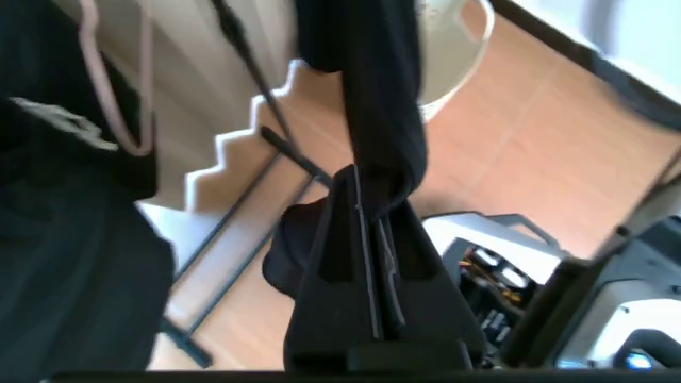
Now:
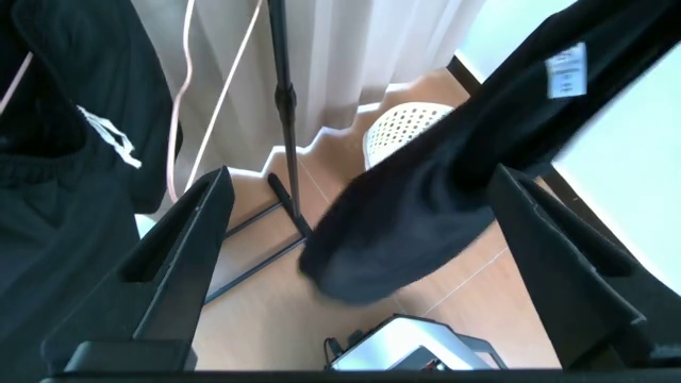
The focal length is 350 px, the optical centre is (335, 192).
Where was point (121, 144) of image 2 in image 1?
[83, 128]
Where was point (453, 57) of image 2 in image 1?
out of view
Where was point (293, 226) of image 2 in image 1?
[300, 169]
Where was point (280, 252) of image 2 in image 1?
[297, 199]
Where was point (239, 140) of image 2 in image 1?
[216, 102]
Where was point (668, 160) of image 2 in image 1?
out of view
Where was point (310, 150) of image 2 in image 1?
[289, 89]
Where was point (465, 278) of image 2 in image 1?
[483, 164]
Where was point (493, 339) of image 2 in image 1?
[525, 213]
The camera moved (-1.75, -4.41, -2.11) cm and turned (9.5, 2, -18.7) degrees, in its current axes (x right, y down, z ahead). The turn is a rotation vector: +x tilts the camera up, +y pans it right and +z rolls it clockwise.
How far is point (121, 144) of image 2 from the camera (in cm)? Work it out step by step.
In image 1: (83, 128)
Lens distortion: small
With the camera's turn undone = (83, 128) rotated by (-9.5, -2, 18.7) degrees = (98, 107)
Disparity in y = 107 − 144 = -37 px
Pixels from centre = 107 − 192 = -85 px
Depth = (focal length × move down − pixels from centre × move ahead) / disparity = (350 × (-4.41) − (-85) × (-2.11)) / (-37) = (-1543.5 − 179.35) / (-37) = -1722.85 / (-37) = 46.6 cm
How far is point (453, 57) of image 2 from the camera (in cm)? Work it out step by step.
In image 1: out of view, so can't triangulate
Depth by eye ≈ 156.5 cm
